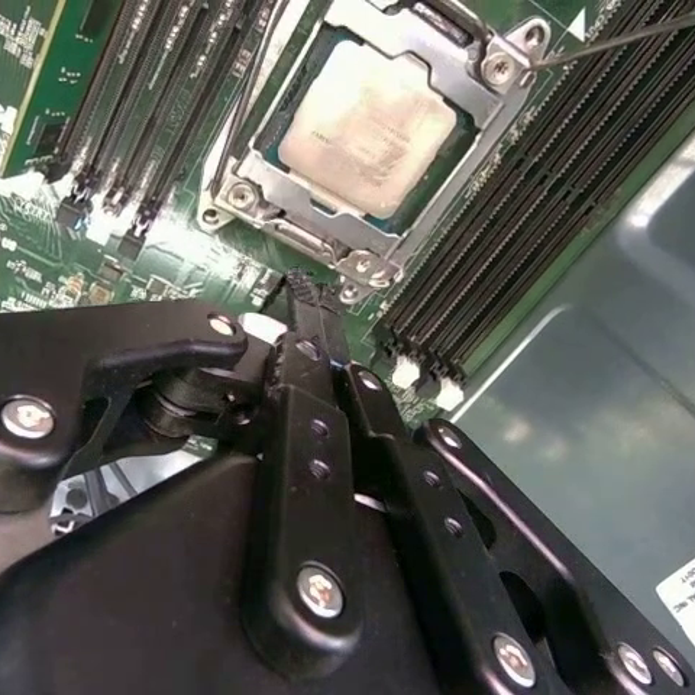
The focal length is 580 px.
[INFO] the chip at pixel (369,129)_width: 4.3 cm
